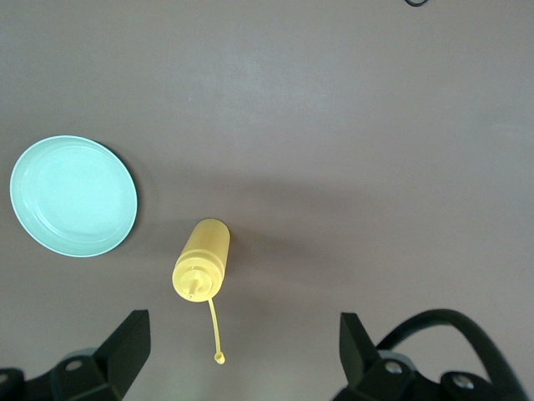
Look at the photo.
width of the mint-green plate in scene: 20 centimeters.
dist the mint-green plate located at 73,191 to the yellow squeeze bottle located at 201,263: 28 centimeters.
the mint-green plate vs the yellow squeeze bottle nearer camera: The yellow squeeze bottle.
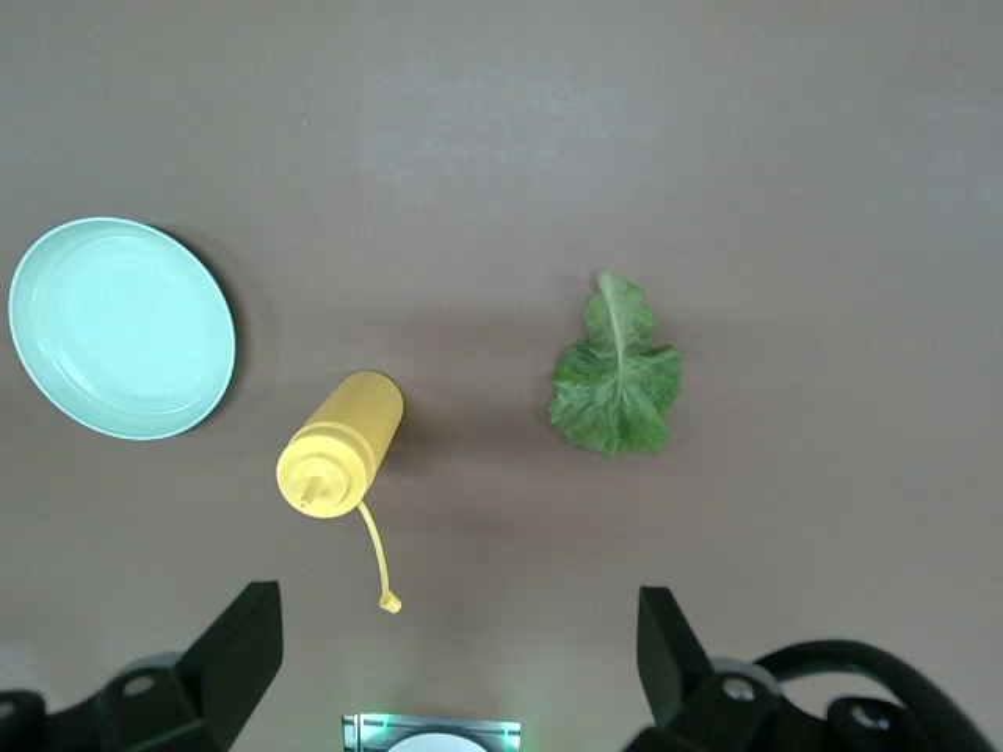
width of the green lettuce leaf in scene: 11 centimeters.
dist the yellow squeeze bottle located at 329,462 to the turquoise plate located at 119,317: 30 centimeters.
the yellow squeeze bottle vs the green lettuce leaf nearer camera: The yellow squeeze bottle.
